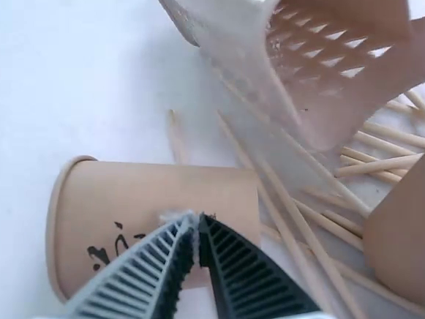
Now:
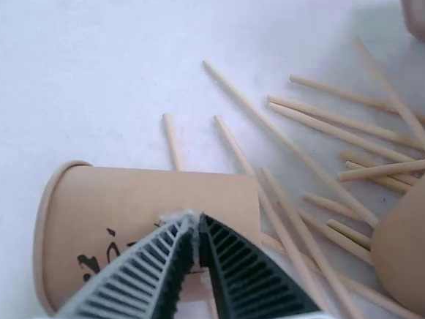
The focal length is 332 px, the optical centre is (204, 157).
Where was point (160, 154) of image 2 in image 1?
[165, 149]
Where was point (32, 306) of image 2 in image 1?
[46, 294]
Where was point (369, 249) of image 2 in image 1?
[362, 237]
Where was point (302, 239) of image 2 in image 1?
[299, 229]
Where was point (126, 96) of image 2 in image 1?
[132, 93]
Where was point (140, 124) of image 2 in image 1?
[145, 120]
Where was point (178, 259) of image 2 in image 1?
on the gripper
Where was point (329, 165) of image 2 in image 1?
[326, 159]
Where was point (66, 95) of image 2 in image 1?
[75, 92]
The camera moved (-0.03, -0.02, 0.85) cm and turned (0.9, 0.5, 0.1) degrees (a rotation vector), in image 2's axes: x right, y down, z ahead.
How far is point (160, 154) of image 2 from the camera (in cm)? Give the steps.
Same point in image 1: (165, 149)
Lens distortion: small
Without the rotation = (165, 149) rotated by (-0.9, -0.5, -0.1) degrees = (162, 154)
Disparity in x = 162 − 160 = 2 px, too small to triangulate
Depth ≈ 19.2 cm
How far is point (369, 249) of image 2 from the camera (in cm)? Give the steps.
Same point in image 1: (362, 237)
Lens distortion: small
Without the rotation = (362, 237) rotated by (-0.9, -0.5, -0.1) degrees = (359, 242)
Disparity in x = 359 − 369 = -10 px
Pixels from centre = 359 − 204 = 155 px
Depth = (focal length × move right − pixels from centre × move ahead) ÷ disparity = (332 × (-0.03) − 155 × 0.85) ÷ (-10) = (-9.96 − 131.75) ÷ (-10) = -141.71 ÷ (-10) = 14.2 cm
